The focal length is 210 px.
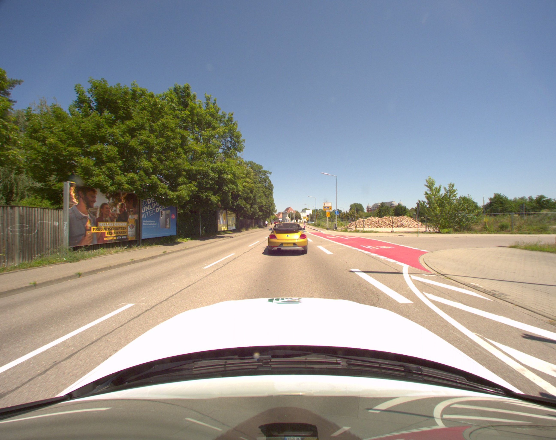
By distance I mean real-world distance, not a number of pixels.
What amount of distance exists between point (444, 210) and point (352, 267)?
23.5 metres

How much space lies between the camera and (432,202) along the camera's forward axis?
23811mm

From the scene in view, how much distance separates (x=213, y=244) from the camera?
15.2 m

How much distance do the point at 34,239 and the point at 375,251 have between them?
13.7 meters

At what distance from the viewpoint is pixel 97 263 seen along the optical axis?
8.01 metres

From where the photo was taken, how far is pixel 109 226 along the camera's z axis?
10172mm

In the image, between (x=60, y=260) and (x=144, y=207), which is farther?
(x=144, y=207)

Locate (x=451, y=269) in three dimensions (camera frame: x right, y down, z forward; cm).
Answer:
(527, 154, 646)

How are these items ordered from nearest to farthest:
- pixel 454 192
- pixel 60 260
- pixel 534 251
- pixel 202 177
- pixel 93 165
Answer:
pixel 60 260, pixel 93 165, pixel 534 251, pixel 202 177, pixel 454 192

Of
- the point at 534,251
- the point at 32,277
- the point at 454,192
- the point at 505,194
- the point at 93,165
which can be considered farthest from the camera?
the point at 505,194

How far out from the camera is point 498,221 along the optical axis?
2279 centimetres

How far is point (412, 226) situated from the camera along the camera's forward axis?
3843 centimetres

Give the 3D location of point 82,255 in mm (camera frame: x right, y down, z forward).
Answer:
(-8095, 1484, 8450)

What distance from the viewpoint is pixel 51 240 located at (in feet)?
25.9

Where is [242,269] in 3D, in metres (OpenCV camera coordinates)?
(-1.33, 1.66, 6.97)

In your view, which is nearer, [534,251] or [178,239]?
[534,251]

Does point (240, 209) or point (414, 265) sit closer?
point (414, 265)

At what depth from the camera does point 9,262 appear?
6.56 meters

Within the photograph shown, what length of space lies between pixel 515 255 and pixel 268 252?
10.6m

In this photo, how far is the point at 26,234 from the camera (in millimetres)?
7155

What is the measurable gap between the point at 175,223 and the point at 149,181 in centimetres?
517

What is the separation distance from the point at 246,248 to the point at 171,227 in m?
6.75

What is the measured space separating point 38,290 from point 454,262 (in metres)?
12.4
